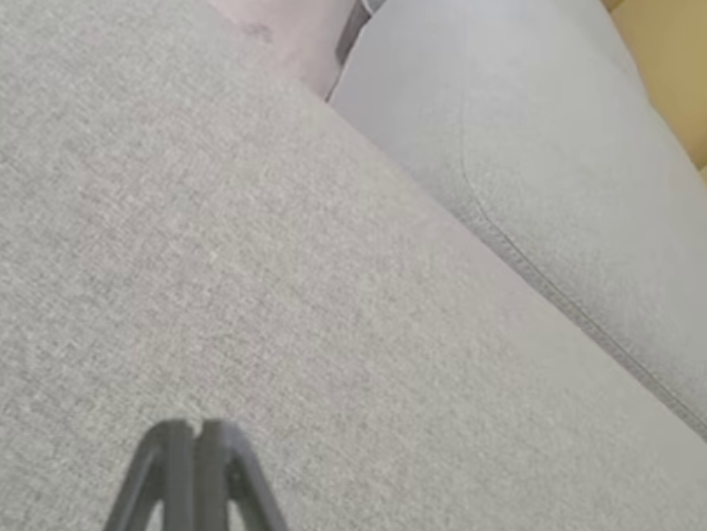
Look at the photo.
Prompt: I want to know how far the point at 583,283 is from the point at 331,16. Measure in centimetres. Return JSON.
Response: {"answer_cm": 147.9}

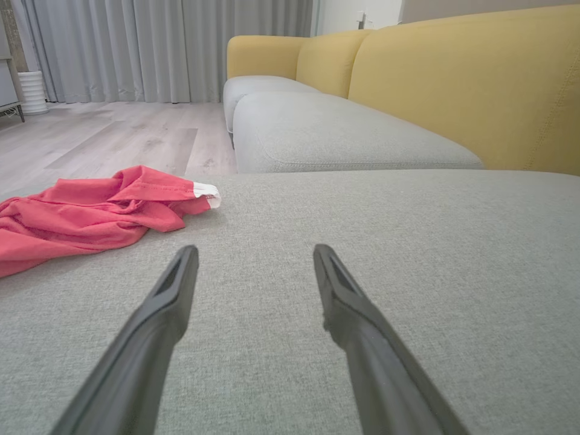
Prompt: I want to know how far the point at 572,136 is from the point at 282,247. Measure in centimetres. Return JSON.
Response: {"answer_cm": 78.6}

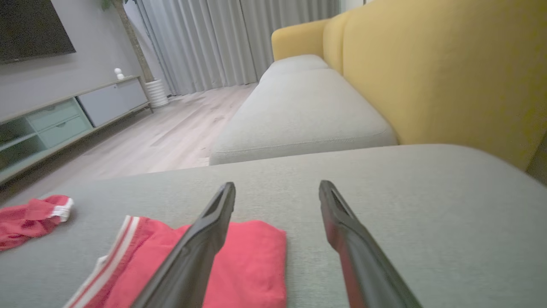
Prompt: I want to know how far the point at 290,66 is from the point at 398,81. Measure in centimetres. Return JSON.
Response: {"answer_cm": 128.3}

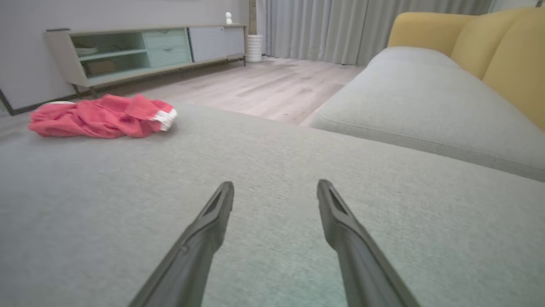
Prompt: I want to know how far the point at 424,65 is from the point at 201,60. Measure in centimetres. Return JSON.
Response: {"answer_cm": 208.8}

